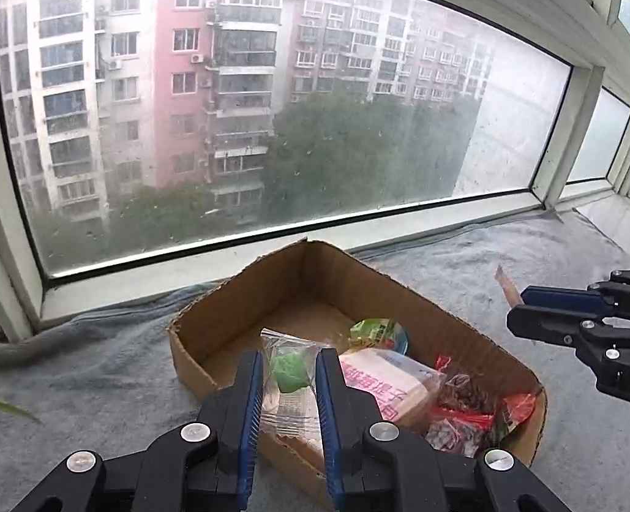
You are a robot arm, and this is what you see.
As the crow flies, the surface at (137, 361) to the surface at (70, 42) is 0.261 metres.
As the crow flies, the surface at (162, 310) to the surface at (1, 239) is 0.161 metres.
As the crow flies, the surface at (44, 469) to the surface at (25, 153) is 0.244 metres.
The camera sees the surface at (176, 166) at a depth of 0.316 metres.
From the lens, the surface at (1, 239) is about 0.215 metres away.
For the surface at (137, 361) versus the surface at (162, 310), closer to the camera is the surface at (137, 361).
